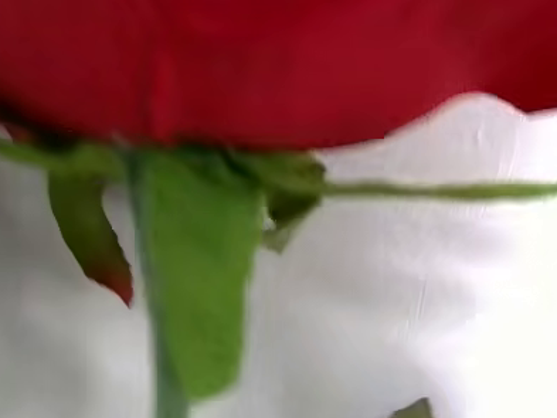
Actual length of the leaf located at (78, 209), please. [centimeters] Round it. Roughly 2 centimeters
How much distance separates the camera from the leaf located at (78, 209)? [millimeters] Roughly 99 millimeters
